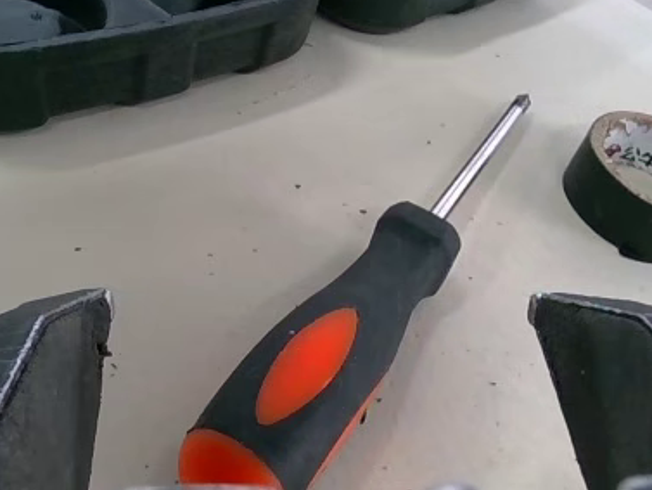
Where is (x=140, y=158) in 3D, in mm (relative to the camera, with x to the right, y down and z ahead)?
(-51, -24, 187)

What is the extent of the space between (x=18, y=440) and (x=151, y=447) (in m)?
0.073

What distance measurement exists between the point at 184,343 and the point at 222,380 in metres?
0.012

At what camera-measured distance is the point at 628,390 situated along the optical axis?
8.1 cm

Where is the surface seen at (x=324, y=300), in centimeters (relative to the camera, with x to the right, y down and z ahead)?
(0.0, 1.2, 14.4)

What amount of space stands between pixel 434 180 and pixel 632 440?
0.136m

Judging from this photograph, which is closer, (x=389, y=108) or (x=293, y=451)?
(x=293, y=451)

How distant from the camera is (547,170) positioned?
0.226 m

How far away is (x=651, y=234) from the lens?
7.91 inches

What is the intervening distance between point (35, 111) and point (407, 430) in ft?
0.408

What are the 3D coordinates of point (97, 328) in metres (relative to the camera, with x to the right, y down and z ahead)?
(-0.034, 0.012, 0.100)

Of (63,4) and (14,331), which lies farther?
(63,4)

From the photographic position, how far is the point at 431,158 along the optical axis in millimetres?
218

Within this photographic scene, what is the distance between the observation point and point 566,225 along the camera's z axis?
0.684 ft

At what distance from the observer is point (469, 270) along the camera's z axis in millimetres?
186

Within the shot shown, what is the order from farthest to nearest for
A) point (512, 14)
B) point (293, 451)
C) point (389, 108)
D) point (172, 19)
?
point (512, 14) → point (389, 108) → point (172, 19) → point (293, 451)

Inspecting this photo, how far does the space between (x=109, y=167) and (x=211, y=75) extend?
0.051 m

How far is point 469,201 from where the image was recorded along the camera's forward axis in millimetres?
207

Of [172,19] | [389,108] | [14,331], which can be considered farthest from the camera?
[389,108]

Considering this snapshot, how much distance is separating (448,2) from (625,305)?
214 mm

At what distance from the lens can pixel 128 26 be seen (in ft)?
0.592

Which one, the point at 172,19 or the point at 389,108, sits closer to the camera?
the point at 172,19

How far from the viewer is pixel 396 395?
153 mm
